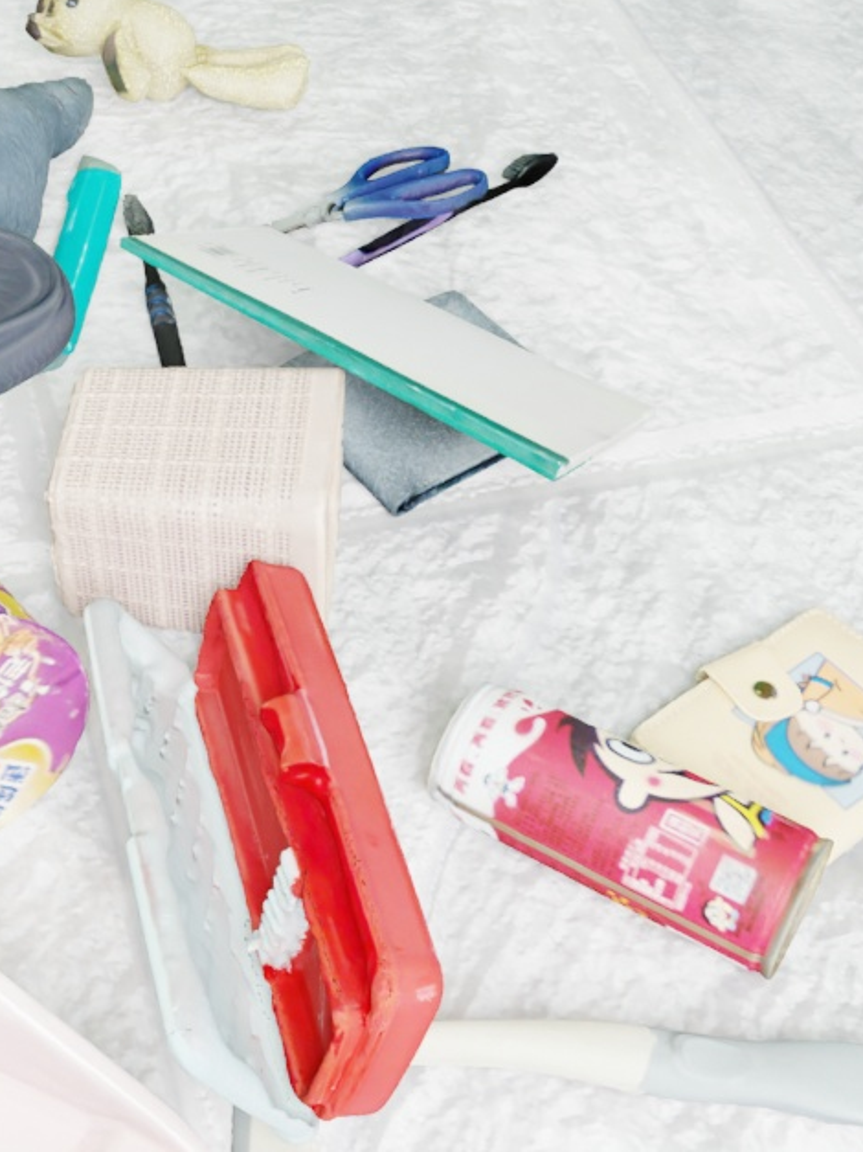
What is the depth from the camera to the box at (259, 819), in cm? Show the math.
Edges: (215, 594), (351, 1118)
True size across the view ≈ 18.2 cm
Size in pixels = √((351 − 215)² + (1118 − 594)²) = 541 px
Focal length ≈ 1680 px
Depth = focal length × true size ÷ size in pixels = 1680 × 18.2 ÷ 541 = 56.5 cm
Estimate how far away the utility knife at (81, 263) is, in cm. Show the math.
Edges: (102, 159), (50, 370)
True size across the view ≈ 10.9 cm
Size in pixels = √((102 − 50)² + (370 − 159)²) = 217 px
Depth = focal length × true size ÷ size in pixels = 1680 × 10.9 ÷ 217 = 84.4 cm
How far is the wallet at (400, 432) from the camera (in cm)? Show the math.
Edges: (362, 484), (514, 337)
True size across the view ≈ 9.8 cm
Size in pixels = √((514 − 362)² + (484 − 337)²) = 211 px
Depth = focal length × true size ÷ size in pixels = 1680 × 9.8 ÷ 211 = 78.0 cm
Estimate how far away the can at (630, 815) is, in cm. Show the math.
Edges: (446, 731), (804, 910)
True size across the view ≈ 14.3 cm
Size in pixels = √((804 − 446)² + (910 − 731)²) = 400 px
Depth = focal length × true size ÷ size in pixels = 1680 × 14.3 ÷ 400 = 60.1 cm
